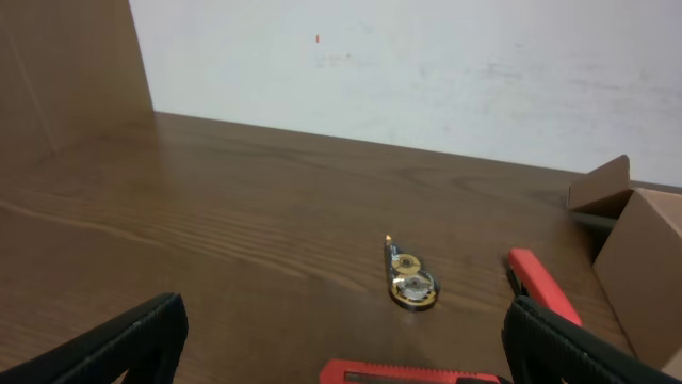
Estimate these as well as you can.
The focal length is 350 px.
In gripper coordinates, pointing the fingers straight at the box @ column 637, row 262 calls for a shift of 25.9 centimetres to the right and 11.6 centimetres down.
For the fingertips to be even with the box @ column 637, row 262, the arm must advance 17.3 centimetres.
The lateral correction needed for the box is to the right.
